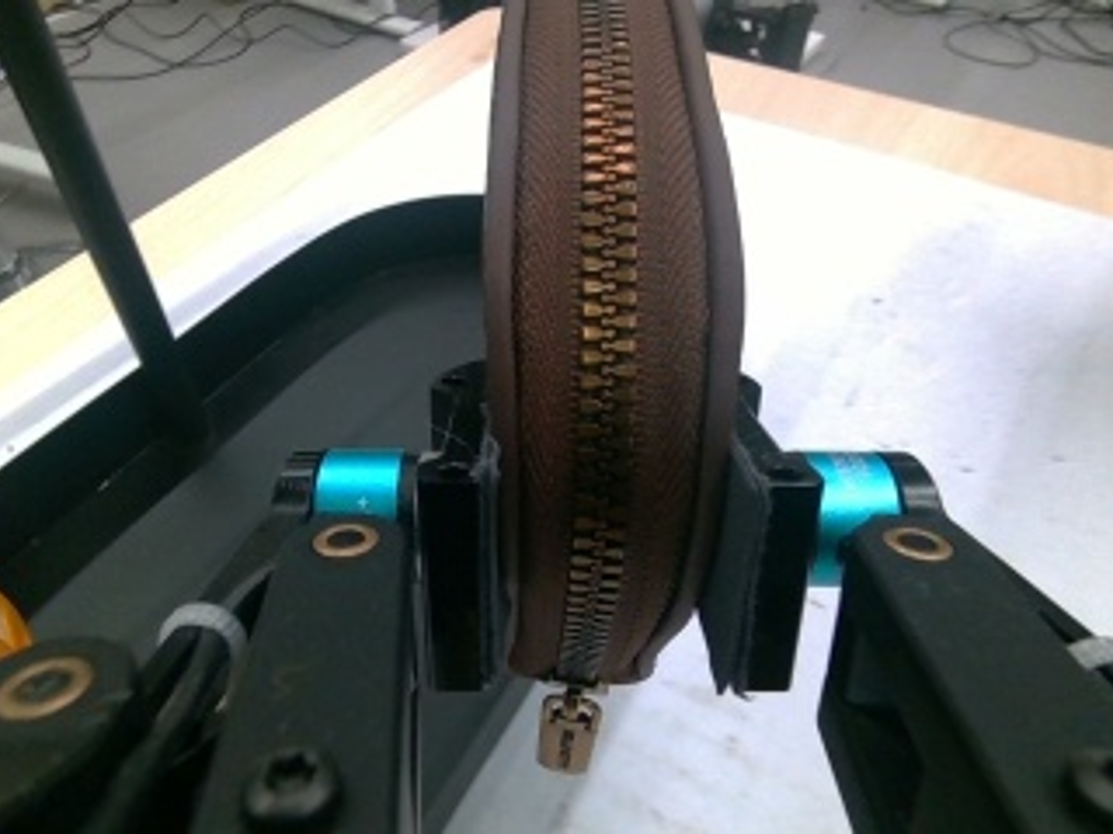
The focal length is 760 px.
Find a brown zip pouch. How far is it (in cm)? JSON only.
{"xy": [610, 206], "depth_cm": 8.2}
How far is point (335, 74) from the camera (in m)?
1.876
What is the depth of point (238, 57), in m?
1.931
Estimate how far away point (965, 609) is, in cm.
6.3
